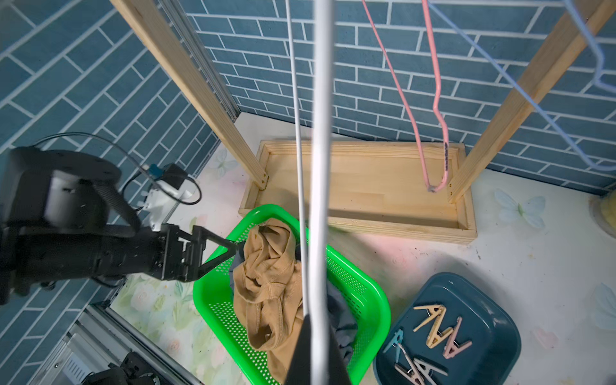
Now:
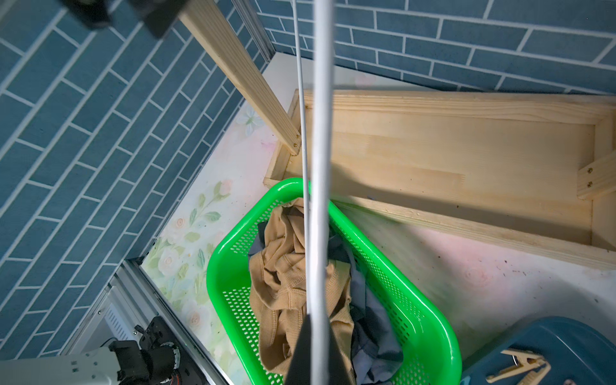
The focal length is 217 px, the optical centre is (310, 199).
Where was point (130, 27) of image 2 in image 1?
[124, 95]
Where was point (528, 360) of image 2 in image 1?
[435, 309]
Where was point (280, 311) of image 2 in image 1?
[262, 303]
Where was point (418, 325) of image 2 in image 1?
[365, 302]
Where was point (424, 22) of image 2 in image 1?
[346, 99]
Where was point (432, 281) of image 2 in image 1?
[372, 270]
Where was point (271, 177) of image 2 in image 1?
[245, 207]
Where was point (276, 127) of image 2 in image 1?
[249, 168]
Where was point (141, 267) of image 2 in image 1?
[109, 308]
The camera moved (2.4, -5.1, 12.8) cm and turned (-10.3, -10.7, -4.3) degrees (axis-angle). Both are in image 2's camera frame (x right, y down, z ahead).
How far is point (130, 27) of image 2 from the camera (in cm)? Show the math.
Match in image 1: (124, 95)
Lens distortion: small, but non-square pixels can throw off triangulation
Depth ≈ 43.5 cm
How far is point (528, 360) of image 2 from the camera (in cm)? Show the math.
Match in image 1: (435, 309)
Lens distortion: small, but non-square pixels can throw off triangulation
Depth ≈ 30.6 cm
